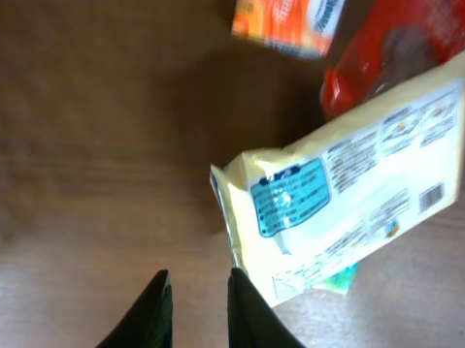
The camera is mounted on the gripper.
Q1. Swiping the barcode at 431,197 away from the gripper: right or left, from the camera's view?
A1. right

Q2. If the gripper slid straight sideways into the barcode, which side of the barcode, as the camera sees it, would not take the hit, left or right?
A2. right

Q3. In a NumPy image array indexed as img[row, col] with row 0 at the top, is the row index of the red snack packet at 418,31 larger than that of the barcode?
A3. no

